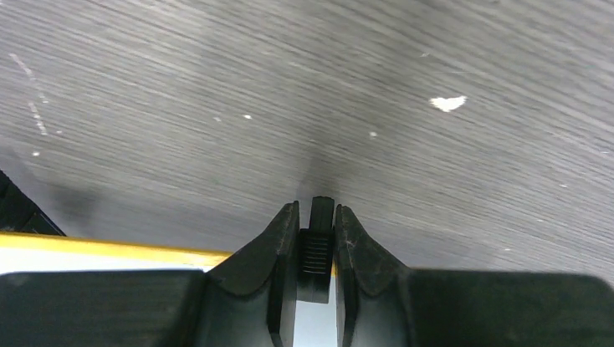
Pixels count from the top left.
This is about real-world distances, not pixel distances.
Operator: How far is pixel (x=388, y=150) from pixel (x=291, y=304)?
Robot: 6.4 centimetres.
Operator: Find the depth of pixel (x=316, y=227).
Robot: 14.2 centimetres.
Operator: Is pixel (x=130, y=12) more in the foreground than pixel (x=388, y=150)? Return a boolean.
Robot: True
